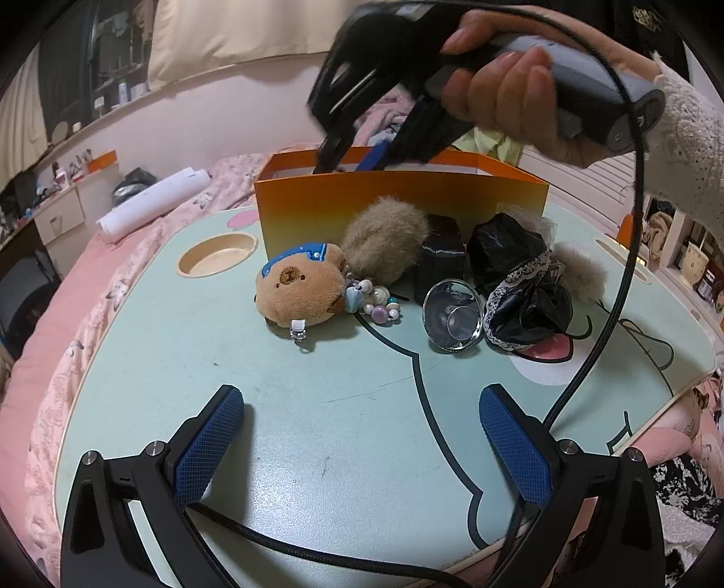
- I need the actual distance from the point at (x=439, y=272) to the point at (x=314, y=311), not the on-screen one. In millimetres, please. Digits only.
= 69
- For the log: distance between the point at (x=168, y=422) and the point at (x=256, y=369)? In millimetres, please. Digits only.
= 53
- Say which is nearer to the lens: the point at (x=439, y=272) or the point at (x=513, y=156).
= point at (x=439, y=272)
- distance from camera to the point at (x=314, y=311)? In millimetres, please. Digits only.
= 133
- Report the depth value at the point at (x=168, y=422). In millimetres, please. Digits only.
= 99
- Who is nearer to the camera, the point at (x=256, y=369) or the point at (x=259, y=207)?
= point at (x=256, y=369)
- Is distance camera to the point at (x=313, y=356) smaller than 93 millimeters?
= No
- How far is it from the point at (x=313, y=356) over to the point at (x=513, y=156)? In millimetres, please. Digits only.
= 1165
